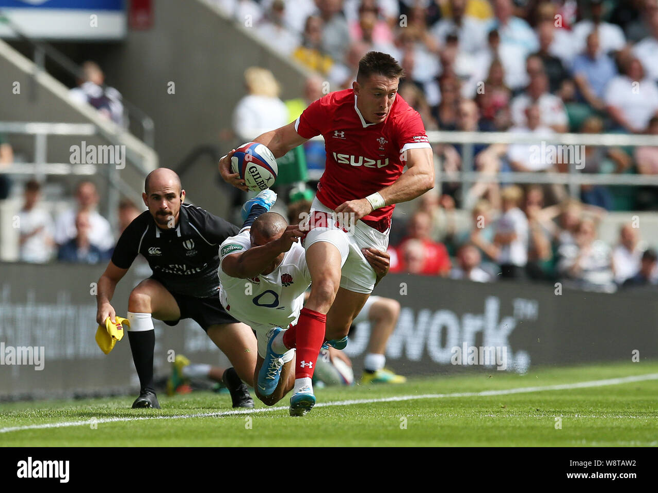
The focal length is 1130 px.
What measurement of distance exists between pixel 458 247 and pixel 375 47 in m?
4.07

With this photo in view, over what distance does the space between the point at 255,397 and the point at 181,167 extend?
24.9ft

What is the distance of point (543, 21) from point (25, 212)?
9.44 meters

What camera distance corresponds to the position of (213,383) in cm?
1217

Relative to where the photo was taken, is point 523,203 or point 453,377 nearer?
point 453,377

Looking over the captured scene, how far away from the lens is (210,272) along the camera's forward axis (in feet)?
30.2

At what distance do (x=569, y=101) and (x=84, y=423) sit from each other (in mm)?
12249

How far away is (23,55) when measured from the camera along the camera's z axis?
18.6 metres

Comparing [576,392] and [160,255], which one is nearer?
[160,255]

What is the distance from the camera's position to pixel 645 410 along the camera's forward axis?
27.7 ft

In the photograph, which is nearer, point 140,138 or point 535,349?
point 535,349

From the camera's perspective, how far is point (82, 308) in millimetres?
12174

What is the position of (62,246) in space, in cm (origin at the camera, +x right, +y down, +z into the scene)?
(-310, 0, 1317)

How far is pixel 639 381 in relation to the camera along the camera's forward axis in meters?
12.0

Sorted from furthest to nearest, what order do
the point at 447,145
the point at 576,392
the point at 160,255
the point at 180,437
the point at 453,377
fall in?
the point at 447,145 → the point at 453,377 → the point at 576,392 → the point at 160,255 → the point at 180,437

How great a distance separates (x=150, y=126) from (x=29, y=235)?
3440 millimetres

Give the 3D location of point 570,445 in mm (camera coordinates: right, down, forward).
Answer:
(1314, 1085, 6175)

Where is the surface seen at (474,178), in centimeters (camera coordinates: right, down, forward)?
(203, -95, 1580)

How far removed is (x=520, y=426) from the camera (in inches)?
281

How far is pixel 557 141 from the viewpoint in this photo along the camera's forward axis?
1640 centimetres

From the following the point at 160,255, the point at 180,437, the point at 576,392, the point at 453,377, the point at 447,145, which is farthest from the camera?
the point at 447,145

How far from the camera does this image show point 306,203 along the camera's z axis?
35.8 ft

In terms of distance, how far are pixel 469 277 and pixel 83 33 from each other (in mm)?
7778
